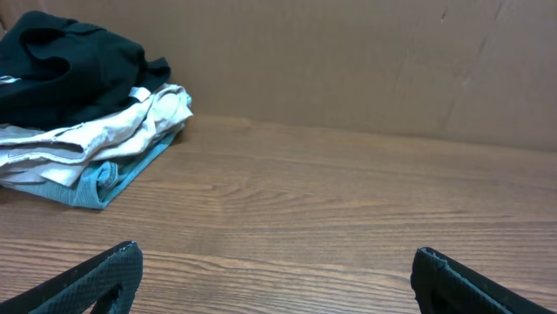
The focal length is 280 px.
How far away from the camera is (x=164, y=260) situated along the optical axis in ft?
0.934

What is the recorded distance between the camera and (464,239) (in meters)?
0.359

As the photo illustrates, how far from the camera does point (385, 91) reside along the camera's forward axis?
1.894 feet

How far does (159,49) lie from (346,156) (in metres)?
0.406

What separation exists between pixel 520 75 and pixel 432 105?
170mm

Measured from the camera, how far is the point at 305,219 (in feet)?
1.182

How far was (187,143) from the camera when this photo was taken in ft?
1.621

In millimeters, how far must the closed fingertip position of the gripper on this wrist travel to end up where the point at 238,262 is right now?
215

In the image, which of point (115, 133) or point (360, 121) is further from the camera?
point (360, 121)

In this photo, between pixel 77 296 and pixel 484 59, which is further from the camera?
pixel 484 59

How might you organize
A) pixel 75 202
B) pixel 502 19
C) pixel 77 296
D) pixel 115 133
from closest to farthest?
pixel 77 296
pixel 75 202
pixel 115 133
pixel 502 19

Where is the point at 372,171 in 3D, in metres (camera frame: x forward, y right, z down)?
(0.480, 0.158, 0.023)

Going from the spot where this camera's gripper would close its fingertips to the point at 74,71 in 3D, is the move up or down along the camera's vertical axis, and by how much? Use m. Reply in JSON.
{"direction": "up", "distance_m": 0.131}

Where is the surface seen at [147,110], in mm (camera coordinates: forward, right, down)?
(419, -196, -71)

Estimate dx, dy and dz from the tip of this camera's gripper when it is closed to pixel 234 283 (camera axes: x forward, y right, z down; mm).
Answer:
(176, -42, 87)

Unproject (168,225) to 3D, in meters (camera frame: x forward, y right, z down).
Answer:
(0.326, -0.128, 0.078)

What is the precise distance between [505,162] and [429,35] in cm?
30.2

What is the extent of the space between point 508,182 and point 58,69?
2.295 ft

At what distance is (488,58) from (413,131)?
0.191 m

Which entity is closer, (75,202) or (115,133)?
(75,202)

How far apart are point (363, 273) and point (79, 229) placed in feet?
1.016

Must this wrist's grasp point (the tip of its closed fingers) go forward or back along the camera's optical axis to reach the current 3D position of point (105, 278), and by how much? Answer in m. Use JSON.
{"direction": "back", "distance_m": 0.019}

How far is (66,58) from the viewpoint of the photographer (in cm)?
31.2

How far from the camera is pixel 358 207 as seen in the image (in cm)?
39.3

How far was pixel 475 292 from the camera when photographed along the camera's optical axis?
0.067 m

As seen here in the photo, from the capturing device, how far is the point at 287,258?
0.997 feet

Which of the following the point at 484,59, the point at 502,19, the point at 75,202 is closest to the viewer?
the point at 75,202
